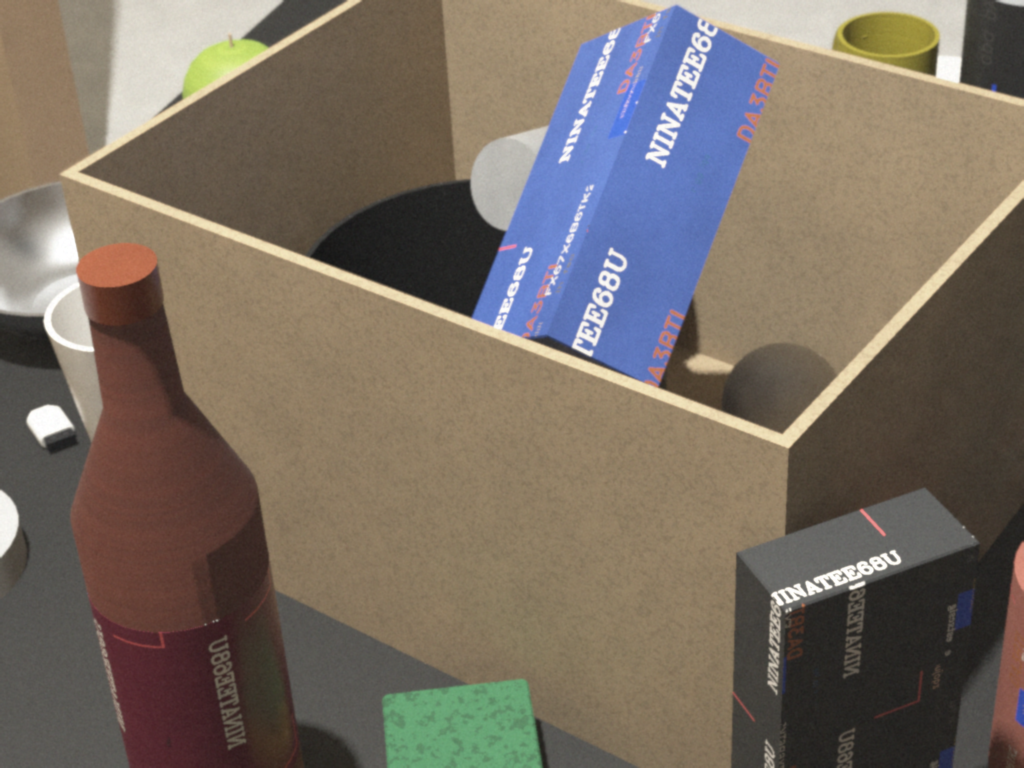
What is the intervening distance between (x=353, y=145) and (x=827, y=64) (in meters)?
0.279

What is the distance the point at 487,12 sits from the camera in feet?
3.711

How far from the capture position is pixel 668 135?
88.0 cm

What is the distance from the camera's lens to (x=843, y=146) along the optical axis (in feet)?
3.378

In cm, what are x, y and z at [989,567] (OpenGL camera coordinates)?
(24.7, -9.5, -101.3)

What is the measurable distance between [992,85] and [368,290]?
54.9 cm

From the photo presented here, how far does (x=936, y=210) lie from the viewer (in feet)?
3.332

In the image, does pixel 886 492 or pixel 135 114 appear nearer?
pixel 886 492

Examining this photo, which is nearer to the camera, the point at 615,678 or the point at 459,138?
the point at 615,678

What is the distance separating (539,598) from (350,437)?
11.6 centimetres

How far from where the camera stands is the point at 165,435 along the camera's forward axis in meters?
0.755

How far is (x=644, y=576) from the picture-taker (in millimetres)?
840

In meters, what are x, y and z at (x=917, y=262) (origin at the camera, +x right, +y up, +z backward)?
(0.215, 0.065, -1.040)

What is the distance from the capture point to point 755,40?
3.373 ft

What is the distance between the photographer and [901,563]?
0.753 metres

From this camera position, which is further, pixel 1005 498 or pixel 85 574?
pixel 1005 498

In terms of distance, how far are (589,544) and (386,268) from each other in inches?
13.00

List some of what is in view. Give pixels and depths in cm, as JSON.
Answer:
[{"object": "bottle", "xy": [174, 548], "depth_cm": 76.4}]
